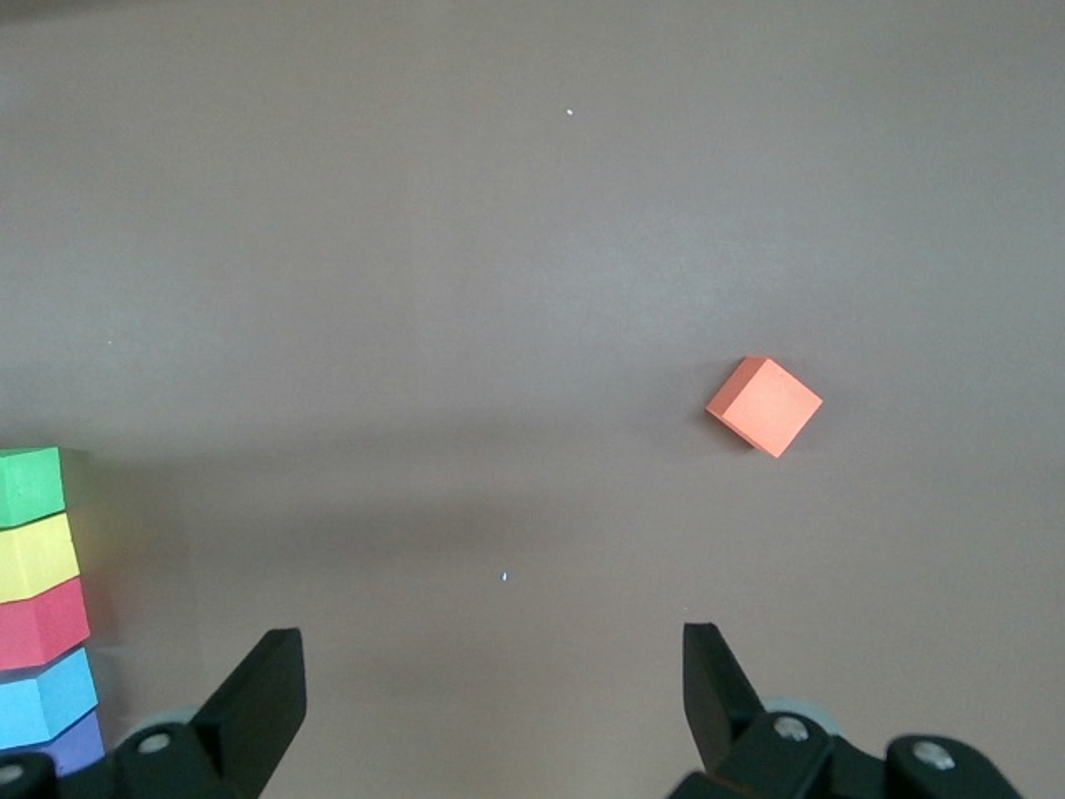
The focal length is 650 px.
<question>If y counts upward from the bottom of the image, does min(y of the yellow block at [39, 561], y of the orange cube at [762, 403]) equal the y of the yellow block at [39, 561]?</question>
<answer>Yes.</answer>
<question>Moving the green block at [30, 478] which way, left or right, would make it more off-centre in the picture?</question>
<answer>Left.</answer>
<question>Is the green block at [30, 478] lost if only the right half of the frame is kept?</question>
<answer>Yes.</answer>
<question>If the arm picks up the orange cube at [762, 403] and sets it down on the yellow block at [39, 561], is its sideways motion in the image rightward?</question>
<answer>No.</answer>
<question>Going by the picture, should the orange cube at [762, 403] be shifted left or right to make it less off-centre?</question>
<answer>Left.</answer>
